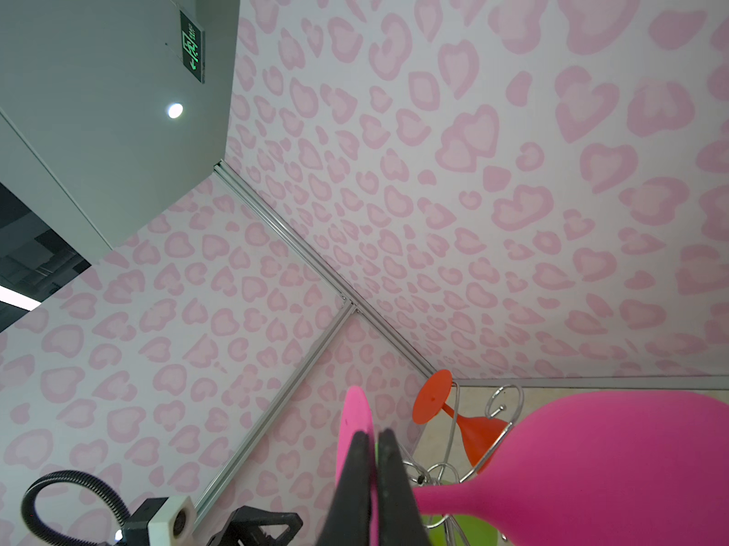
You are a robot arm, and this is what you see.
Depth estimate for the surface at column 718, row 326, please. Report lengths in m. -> 0.420 m
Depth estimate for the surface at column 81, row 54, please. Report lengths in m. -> 1.530 m
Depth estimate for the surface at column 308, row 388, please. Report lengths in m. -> 0.878 m
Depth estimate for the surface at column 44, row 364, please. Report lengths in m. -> 0.667 m
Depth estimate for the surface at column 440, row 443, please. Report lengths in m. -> 0.811 m
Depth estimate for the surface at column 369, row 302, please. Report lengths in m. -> 0.978 m
